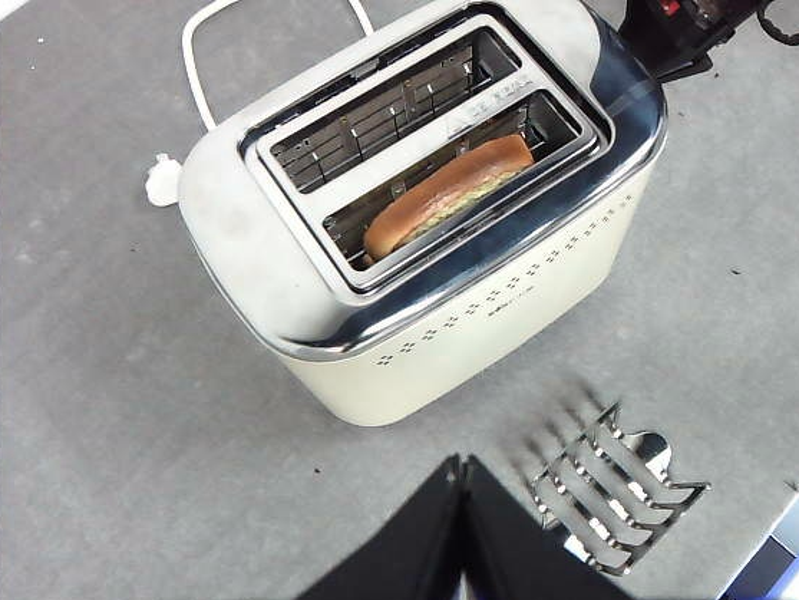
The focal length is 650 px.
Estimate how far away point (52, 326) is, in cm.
51.0
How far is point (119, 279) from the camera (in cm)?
52.2
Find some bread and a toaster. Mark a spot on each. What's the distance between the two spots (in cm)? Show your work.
Bread: at (484, 168), depth ≈ 32.9 cm
Toaster: at (286, 185), depth ≈ 33.2 cm
Difference in the image plane ≈ 10.1 cm
Depth difference = 33.2 - 32.9 = 0.3 cm
Straight-line distance = √(difference in the image plane² + depth difference²) = √(10.1² + 0.3²) = 10.1 cm
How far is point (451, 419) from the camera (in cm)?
47.8
